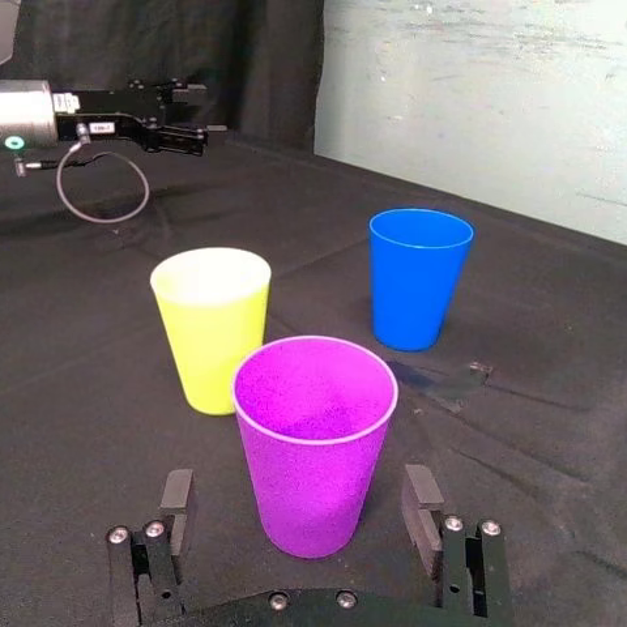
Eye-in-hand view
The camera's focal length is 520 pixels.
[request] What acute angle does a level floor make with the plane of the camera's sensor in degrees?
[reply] Around 58 deg.
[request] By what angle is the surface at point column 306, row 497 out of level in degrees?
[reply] Around 81 deg.
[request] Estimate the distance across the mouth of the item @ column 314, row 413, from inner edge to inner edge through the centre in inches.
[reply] Around 2.4 inches.
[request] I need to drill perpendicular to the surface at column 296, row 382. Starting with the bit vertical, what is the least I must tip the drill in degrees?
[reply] Around 83 deg.
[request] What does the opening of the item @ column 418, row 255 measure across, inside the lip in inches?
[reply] Around 2.4 inches.
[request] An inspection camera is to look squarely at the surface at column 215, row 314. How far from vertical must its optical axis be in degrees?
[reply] Around 82 deg.
